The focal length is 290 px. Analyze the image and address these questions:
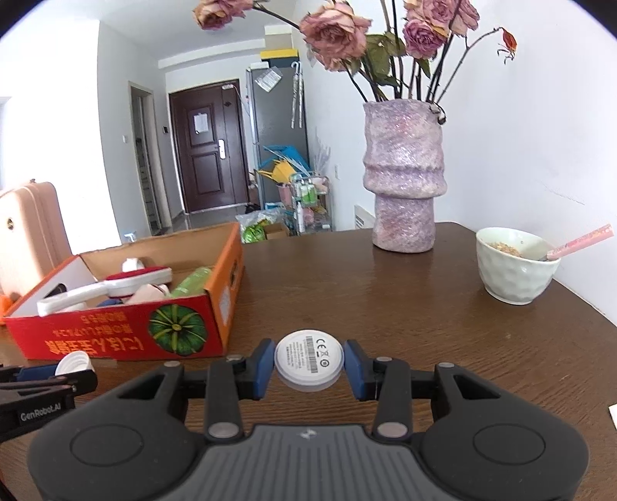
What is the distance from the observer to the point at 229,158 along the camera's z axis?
4144mm

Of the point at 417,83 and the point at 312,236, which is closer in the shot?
the point at 417,83

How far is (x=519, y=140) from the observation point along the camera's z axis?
1.142ft

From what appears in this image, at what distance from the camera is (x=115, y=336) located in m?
0.232

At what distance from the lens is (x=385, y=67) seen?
30.8cm

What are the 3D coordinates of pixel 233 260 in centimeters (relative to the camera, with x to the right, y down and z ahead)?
(-9.4, -2.2, 34.6)

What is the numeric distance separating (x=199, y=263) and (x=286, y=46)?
3515 mm

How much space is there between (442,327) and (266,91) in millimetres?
2897

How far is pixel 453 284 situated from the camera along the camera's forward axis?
13.50 inches

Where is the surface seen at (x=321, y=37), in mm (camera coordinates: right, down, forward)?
(12, -240, 210)

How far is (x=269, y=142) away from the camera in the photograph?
2652mm

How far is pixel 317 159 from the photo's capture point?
2.274 meters

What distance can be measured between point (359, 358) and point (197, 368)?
19.1 centimetres

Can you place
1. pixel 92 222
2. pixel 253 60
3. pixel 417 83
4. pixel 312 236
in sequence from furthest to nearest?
pixel 253 60 → pixel 92 222 → pixel 312 236 → pixel 417 83

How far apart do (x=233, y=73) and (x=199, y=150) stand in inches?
54.09

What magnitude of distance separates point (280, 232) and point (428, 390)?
2.083 meters

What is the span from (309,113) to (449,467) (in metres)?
2.771

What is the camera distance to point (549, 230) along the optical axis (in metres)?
0.330

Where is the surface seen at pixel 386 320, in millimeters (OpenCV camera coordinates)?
(80, 44, 291)

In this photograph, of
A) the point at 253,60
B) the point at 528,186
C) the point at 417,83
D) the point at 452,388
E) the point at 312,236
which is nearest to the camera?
the point at 452,388

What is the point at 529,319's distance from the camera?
0.255m

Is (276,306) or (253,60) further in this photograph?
(253,60)

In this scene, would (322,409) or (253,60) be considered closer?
(322,409)
